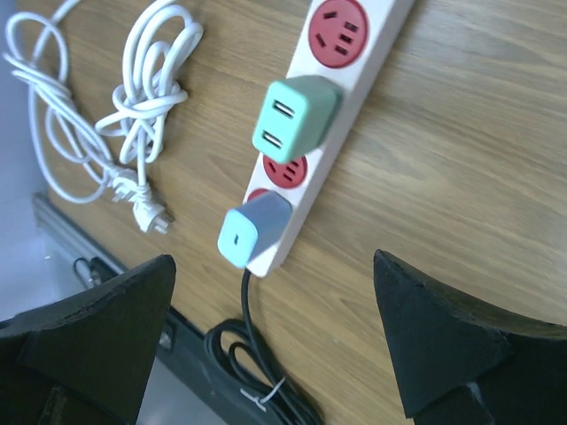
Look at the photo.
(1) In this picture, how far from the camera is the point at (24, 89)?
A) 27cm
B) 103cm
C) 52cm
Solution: C
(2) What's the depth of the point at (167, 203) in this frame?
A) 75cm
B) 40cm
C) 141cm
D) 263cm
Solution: B
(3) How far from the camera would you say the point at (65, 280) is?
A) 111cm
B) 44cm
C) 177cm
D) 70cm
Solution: D
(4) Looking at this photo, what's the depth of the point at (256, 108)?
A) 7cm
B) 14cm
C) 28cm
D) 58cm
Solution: C
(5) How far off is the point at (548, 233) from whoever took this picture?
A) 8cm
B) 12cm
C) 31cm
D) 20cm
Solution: D
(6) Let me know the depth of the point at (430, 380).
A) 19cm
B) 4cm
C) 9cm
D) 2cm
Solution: C
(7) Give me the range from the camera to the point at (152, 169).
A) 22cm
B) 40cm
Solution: B
